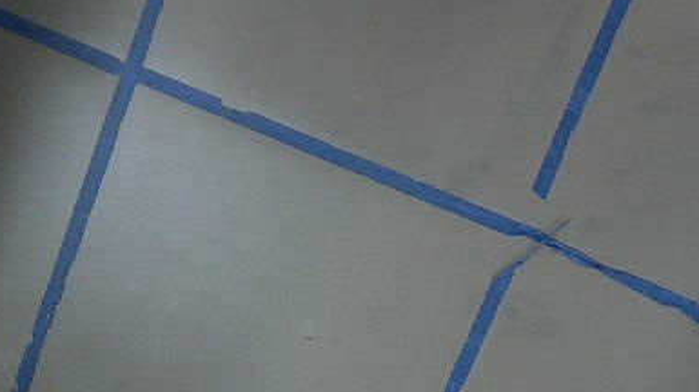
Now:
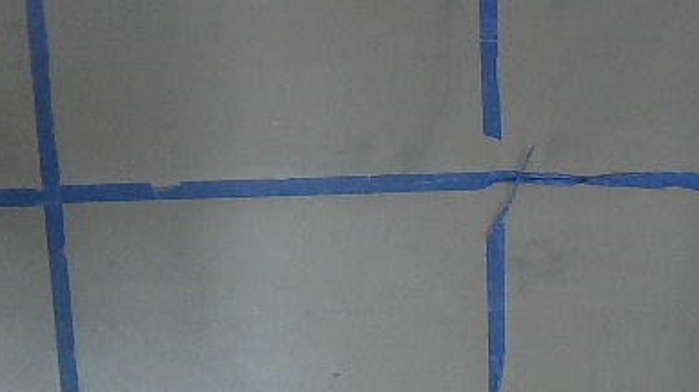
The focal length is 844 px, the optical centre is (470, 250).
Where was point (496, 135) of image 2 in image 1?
[542, 195]
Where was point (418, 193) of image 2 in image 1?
[451, 214]
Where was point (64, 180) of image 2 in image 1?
[147, 63]
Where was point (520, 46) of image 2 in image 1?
[598, 127]
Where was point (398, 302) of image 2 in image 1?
[391, 299]
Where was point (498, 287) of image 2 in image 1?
[483, 326]
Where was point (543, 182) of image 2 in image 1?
[564, 253]
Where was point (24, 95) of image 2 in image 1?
out of view
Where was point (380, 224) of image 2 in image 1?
[406, 225]
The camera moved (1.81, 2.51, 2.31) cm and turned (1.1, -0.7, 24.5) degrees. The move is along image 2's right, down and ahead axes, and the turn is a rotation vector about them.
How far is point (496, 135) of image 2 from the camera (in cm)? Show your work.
Same point in image 1: (542, 195)
Lens distortion: small
With the camera's turn undone = (542, 195) rotated by (-1.1, 0.7, -24.5) degrees = (526, 184)
Shift in y = 184 - 135 = 49 px
Pixels from centre = 184 - 250 = -66 px
Depth = (focal length · move down - pixels from centre · move ahead) / shift = (844 · 2.51 - (-66) · 2.31) / 49 = (2118.44 - (-152.46)) / 49 = 2270.9 / 49 = 46.3 cm
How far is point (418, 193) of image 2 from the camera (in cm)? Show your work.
Same point in image 1: (451, 214)
Lens distortion: small
With the camera's turn undone = (451, 214) rotated by (-1.1, 0.7, -24.5) degrees = (451, 239)
Shift in y = 239 - 193 = 46 px
Pixels from centre = 239 - 250 = -11 px
Depth = (focal length · move down - pixels from centre · move ahead) / shift = (844 · 2.51 - (-11) · 2.31) / 46 = (2118.44 - (-25.41)) / 46 = 2143.85 / 46 = 46.6 cm
